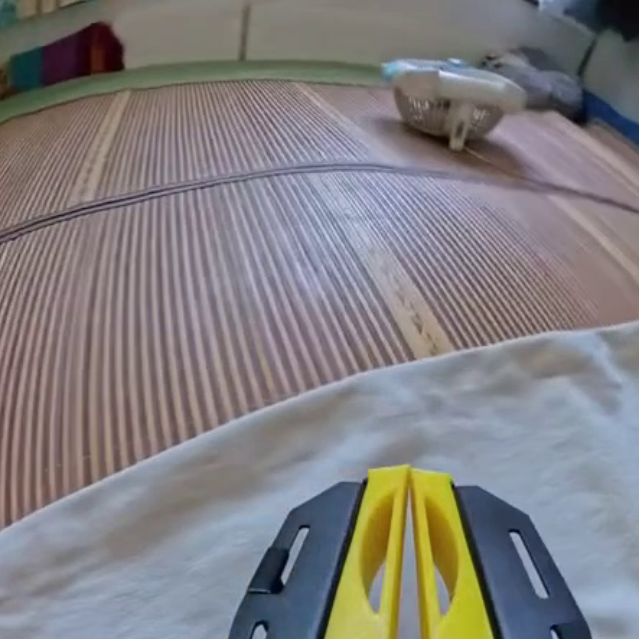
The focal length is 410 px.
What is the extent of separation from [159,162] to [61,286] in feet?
1.059

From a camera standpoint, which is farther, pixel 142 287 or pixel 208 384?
pixel 142 287

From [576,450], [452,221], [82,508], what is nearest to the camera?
[82,508]

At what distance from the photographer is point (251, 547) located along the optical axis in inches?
8.91

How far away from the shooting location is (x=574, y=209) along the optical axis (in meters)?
0.732

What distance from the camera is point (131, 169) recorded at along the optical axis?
2.130ft

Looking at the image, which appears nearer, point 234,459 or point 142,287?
point 234,459

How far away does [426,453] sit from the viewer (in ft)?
0.941

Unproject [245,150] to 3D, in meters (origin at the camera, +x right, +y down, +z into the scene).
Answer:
(-0.130, -0.294, 0.702)

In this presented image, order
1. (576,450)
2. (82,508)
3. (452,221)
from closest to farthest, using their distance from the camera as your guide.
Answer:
(82,508) < (576,450) < (452,221)

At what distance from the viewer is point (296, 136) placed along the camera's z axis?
2.535 ft

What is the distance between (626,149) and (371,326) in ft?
5.417

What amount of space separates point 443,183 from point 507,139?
1.666 ft

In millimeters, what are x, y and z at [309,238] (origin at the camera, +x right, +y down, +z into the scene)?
(-13, -95, 494)

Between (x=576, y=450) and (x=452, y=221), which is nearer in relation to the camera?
(x=576, y=450)

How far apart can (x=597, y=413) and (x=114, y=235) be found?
58.8 centimetres

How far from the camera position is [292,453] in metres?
0.284

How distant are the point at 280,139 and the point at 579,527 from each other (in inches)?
29.94

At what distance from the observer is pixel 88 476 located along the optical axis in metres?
0.267

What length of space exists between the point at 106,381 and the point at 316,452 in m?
0.194

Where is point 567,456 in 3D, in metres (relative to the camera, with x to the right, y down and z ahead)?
(0.216, 0.107, 0.297)

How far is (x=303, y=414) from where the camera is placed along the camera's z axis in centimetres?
30.8

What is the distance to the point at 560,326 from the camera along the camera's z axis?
0.432 m
